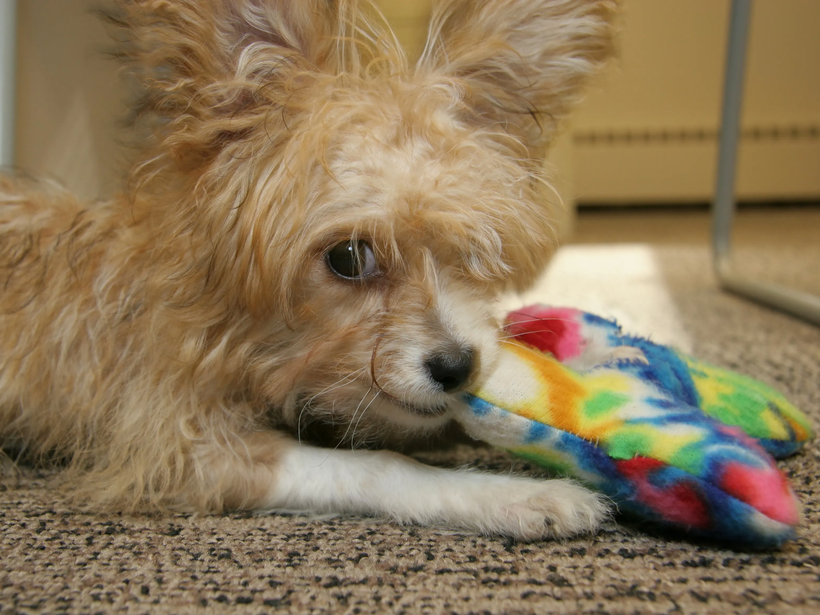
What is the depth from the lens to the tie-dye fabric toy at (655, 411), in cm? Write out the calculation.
Opposite edges: (462, 395), (794, 531)
Physical span across the view: about 11.2 cm
Span in pixels = sqrt((794 - 462)^2 + (531 - 395)^2) = 359 px
Focal length: about 1250 px
Depth = focal length * physical span / span in pixels = 1250 * 11.2 / 359 = 39.0 cm
